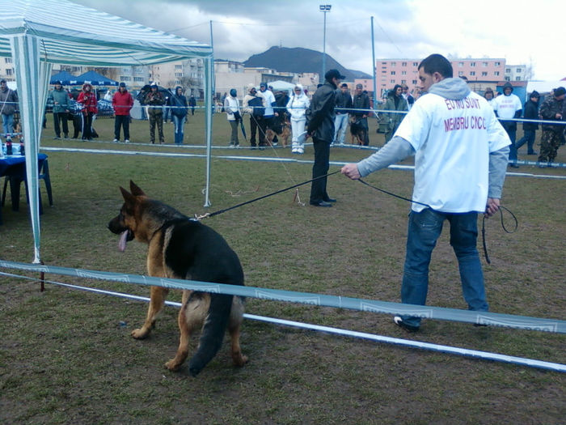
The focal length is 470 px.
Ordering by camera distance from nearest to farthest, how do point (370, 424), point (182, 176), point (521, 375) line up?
point (370, 424) → point (521, 375) → point (182, 176)

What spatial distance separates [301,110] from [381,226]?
8.33m

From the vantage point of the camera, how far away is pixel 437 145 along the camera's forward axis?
345cm

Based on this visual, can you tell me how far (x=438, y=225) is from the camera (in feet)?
11.9

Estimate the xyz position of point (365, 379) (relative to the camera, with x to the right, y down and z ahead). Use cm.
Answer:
(56, 114, 320)

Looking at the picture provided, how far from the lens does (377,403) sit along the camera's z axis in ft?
9.64

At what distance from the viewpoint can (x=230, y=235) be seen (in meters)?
6.40

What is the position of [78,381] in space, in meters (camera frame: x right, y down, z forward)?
(-1.35, 1.12, 3.10)

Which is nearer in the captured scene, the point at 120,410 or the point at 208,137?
the point at 120,410

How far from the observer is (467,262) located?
12.3ft

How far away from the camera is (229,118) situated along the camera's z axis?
53.4 ft

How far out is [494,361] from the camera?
11.2 feet

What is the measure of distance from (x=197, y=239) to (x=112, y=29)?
4430 millimetres

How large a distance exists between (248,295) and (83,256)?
377cm

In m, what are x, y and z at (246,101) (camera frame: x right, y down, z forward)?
(-1.31, -3.95, 16.67)

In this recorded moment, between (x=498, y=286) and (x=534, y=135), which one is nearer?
(x=498, y=286)

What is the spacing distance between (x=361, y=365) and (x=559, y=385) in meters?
1.31

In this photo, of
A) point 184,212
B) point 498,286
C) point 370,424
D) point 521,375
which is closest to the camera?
point 370,424

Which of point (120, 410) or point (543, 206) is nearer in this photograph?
point (120, 410)

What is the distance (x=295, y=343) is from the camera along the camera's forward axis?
367 centimetres

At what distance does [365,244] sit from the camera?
6207 mm

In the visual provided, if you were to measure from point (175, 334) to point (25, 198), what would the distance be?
19.9 feet

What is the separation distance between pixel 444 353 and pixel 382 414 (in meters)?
0.93
